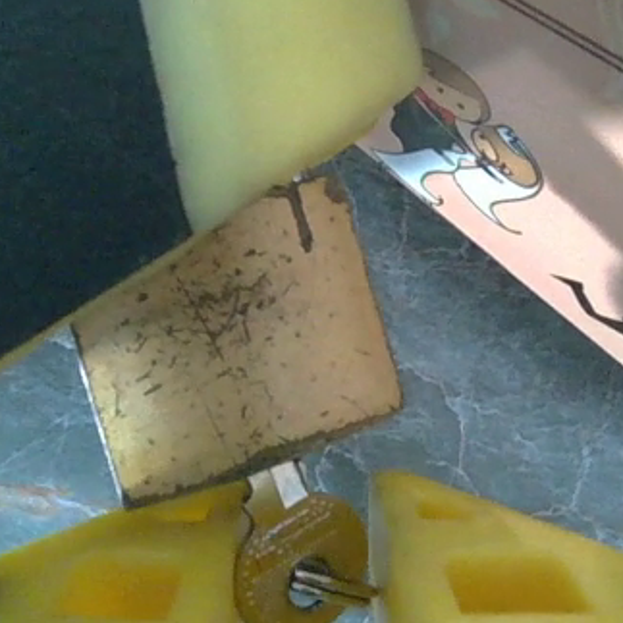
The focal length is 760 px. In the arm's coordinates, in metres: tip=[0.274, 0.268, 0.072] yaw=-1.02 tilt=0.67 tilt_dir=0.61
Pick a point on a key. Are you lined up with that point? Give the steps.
Key: at (297, 564)
Spot straight below the gripper: (317, 506)
Gap right in the image ~ -0.002 m
Gap up in the image ~ -0.003 m
Image right, in the arm's axes = (cos(yaw), sin(yaw)) = (cos(-1.02), sin(-1.02)) = (0.523, -0.852)
Image up, in the arm's axes = (-sin(yaw), cos(yaw)) = (0.852, 0.523)
Move = gap right * image right + gap up * image up = -0.002 * (0.523, -0.852) + (-0.003) * (0.852, 0.523) = (-0.004, 0.000) m
Target = tip + move = (0.274, 0.268) + (-0.004, 0.000) = (0.270, 0.268) m
Distance to move = sqrt((-0.004)**2 + 0.000**2) = 0.004 m
Lined up (within 0.02 m)? 0.004 < 0.02, so yes
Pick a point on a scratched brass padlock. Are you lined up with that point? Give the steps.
Scratched brass padlock: at (236, 355)
Spot straight below the gripper: (317, 506)
Gap right in the image ~ -0.007 m
Gap up in the image ~ 0.018 m
Image right, in the arm's axes = (cos(yaw), sin(yaw)) = (cos(-1.02), sin(-1.02)) = (0.523, -0.852)
Image up, in the arm's axes = (-sin(yaw), cos(yaw)) = (0.852, 0.523)
Move = gap right * image right + gap up * image up = -0.007 * (0.523, -0.852) + 0.018 * (0.852, 0.523) = (0.012, 0.015) m
Target = tip + move = (0.274, 0.268) + (0.012, 0.015) = (0.286, 0.283) m
Distance to move = sqrt(0.012**2 + 0.015**2) = 0.019 m
Lined up (within 0.02 m)? 0.019 < 0.02, so yes
